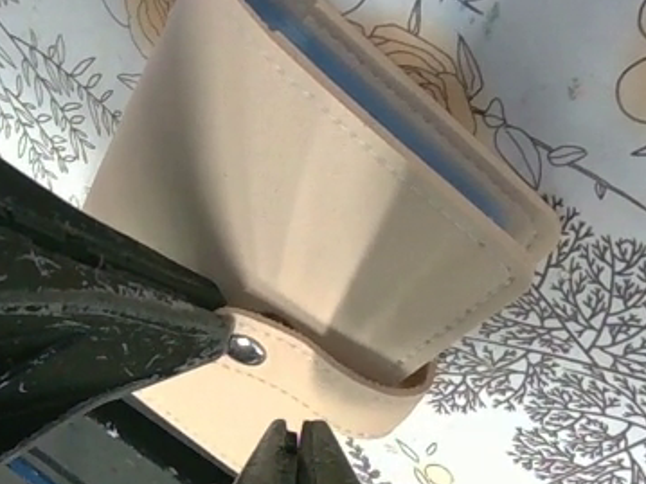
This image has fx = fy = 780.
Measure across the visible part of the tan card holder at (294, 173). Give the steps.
True size ≈ 7.9 cm
Edges: (128, 103), (429, 380)
Size in the image = sqrt((429 - 128)^2 + (380 - 103)^2) = 409 px
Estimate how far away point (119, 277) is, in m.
0.129
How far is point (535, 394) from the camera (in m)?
0.158
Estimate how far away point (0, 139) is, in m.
0.193
